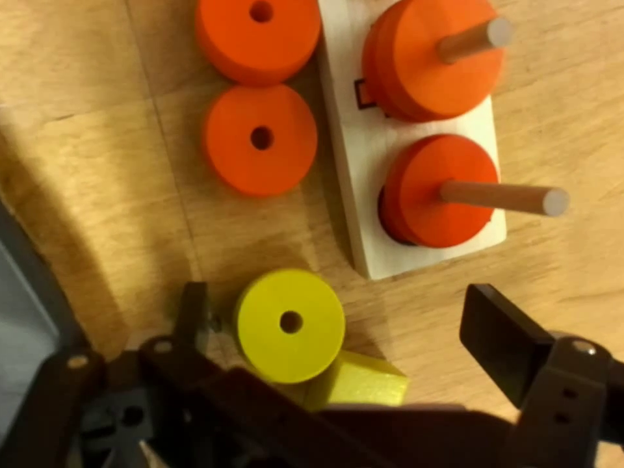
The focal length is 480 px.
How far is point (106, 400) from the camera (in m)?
0.108
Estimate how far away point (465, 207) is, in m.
0.152
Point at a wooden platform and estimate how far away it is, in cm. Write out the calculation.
Location: (372, 137)
Endpoints: (332, 142), (492, 114)
Span in pixels = √((492 - 332)² + (142 - 114)²) = 162 px
Actual span ≈ 5.5 cm
Distance = focal length × actual span / span in pixels = 480 × 5.5 / 162 = 16.3 cm
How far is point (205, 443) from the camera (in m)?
0.096
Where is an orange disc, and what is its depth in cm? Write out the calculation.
Location: (259, 129)
Endpoints: (203, 142), (316, 139)
Span in pixels = √((316 - 203)² + (142 - 139)²) = 113 px
Actual span ≈ 3.6 cm
Distance = focal length × actual span / span in pixels = 480 × 3.6 / 113 = 15.3 cm
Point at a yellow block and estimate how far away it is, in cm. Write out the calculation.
Location: (288, 311)
Endpoints: (272, 271), (308, 379)
Span in pixels = √((308 - 272)² + (379 - 271)²) = 114 px
Actual span ≈ 3.6 cm
Distance = focal length × actual span / span in pixels = 480 × 3.6 / 114 = 15.2 cm
